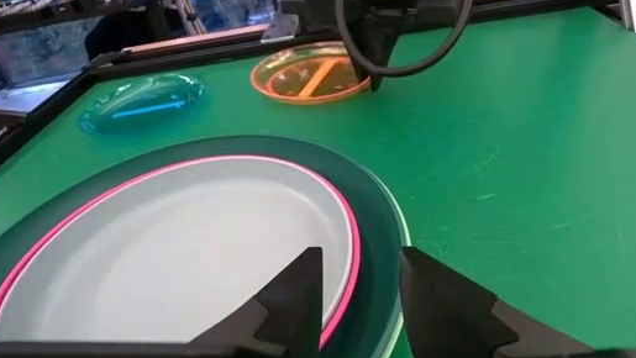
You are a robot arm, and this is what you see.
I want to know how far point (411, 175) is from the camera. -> 31.3 cm
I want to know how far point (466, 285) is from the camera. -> 7.9 cm
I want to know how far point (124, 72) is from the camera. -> 63.3 cm
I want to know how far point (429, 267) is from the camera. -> 9.0 cm
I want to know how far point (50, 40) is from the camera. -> 311.5 cm
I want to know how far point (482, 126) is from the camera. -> 35.2 cm
